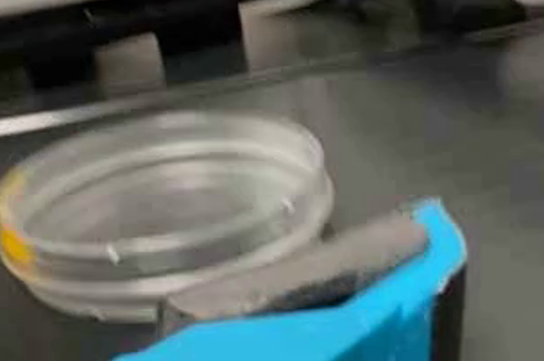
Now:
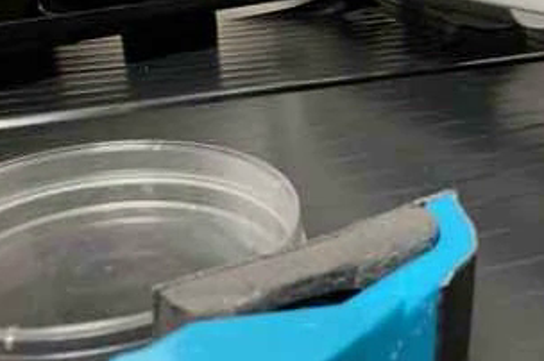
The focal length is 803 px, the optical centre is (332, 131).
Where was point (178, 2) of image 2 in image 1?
[204, 2]
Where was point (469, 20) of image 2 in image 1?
[472, 0]
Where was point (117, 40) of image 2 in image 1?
[152, 38]
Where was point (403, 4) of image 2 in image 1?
out of view
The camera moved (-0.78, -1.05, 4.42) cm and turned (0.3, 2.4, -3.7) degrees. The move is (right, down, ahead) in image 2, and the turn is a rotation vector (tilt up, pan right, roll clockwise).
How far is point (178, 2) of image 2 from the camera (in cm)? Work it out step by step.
In image 1: (204, 2)
Lens distortion: small
With the camera's turn undone = (204, 2) rotated by (-0.3, -2.4, 3.7) degrees = (178, -4)
Parallax in y = -4 - 2 = -6 px, too small to triangulate
Depth by eye ≈ 42.2 cm
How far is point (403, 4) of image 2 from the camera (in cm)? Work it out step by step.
In image 1: out of view, so can't triangulate
Depth by eye ≈ 47.3 cm
